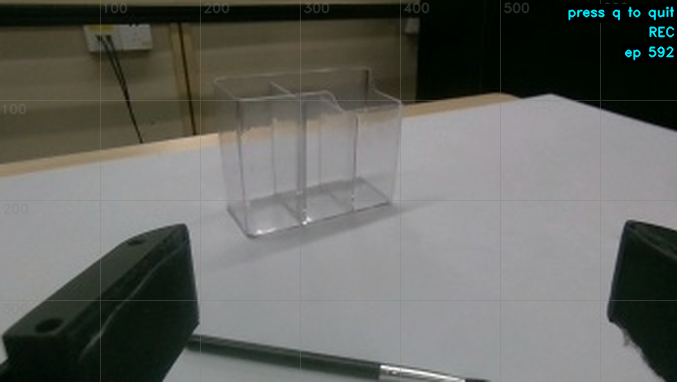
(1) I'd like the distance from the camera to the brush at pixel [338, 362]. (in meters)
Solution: 0.221
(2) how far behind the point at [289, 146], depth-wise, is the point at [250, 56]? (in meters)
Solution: 1.287
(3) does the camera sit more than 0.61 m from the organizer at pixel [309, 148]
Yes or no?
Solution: no
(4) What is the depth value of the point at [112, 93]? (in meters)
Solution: 1.385
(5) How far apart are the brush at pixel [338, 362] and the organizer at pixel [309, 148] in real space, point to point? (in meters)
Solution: 0.147
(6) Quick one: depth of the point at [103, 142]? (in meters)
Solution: 1.425
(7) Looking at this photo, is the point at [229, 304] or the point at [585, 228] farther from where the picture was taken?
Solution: point at [585, 228]
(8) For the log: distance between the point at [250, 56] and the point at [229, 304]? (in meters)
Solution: 1.452
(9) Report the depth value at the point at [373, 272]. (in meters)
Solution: 0.292
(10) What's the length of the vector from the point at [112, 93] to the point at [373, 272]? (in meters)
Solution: 1.345
